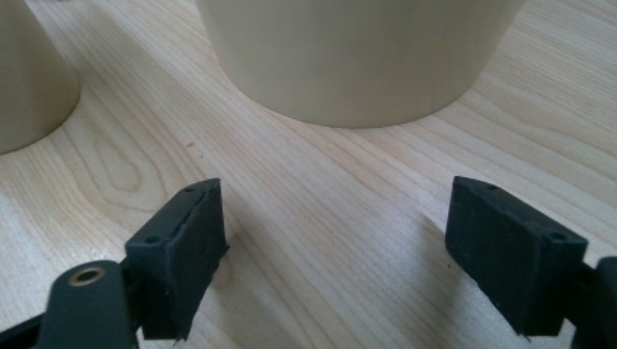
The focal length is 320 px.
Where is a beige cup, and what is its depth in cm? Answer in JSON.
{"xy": [348, 63], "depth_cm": 9.9}
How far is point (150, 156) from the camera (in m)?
0.12
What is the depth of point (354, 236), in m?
0.10
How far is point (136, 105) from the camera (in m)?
0.13
